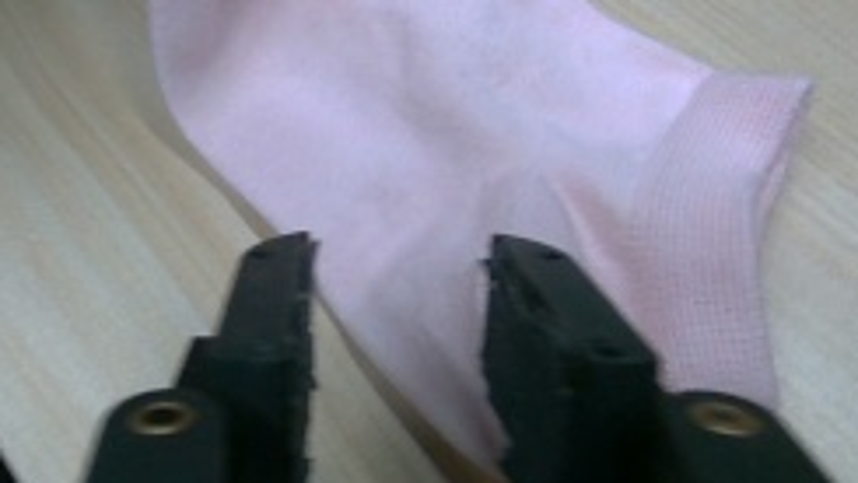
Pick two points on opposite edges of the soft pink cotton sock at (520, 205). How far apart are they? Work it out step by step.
True span ≈ 13.6 cm
Edge pixels: (150, 3), (765, 340)
Apparent span = sqrt((765 - 150)^2 + (340 - 3)^2) = 701 px
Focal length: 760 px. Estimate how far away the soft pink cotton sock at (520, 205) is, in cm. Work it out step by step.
Distance from the camera = focal length * true span / apparent span = 760 * 13.6 / 701 = 14.7 cm
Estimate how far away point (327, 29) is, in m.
0.160
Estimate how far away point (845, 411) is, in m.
0.122
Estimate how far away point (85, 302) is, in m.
0.145
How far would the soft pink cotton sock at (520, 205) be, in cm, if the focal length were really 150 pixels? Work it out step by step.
Distance from the camera = focal length * true span / apparent span = 150 * 13.6 / 701 = 2.9 cm
